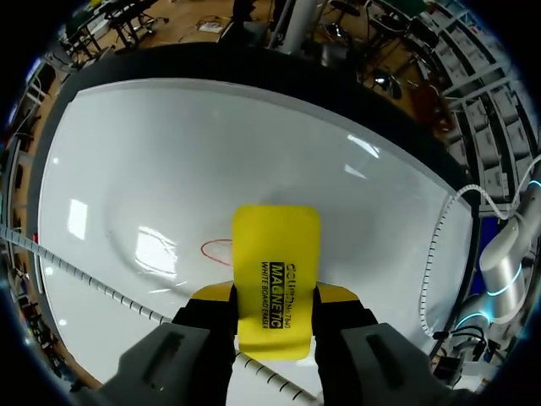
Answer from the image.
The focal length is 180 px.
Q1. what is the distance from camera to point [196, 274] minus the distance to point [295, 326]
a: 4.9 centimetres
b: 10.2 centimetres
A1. a: 4.9 centimetres

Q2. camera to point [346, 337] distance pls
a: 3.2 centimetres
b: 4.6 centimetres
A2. b: 4.6 centimetres

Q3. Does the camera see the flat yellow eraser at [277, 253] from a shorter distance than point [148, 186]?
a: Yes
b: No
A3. a: Yes

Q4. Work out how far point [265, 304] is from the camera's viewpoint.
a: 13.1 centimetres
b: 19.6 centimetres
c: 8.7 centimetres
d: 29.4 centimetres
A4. c: 8.7 centimetres

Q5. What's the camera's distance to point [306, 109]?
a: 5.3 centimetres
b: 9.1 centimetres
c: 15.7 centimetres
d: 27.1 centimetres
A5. c: 15.7 centimetres

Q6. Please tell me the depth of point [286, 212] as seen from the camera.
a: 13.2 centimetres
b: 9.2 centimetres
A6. b: 9.2 centimetres

